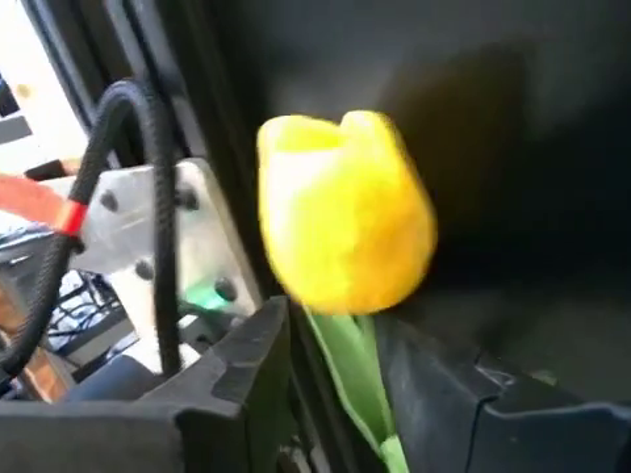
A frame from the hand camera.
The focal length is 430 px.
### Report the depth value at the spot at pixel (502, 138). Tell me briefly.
That's 9.2 centimetres.

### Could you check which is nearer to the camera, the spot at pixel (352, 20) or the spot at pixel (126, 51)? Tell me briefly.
That's the spot at pixel (352, 20).

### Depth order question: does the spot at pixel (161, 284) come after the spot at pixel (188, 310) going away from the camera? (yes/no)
No.

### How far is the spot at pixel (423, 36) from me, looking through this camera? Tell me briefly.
It's about 9.3 centimetres away.

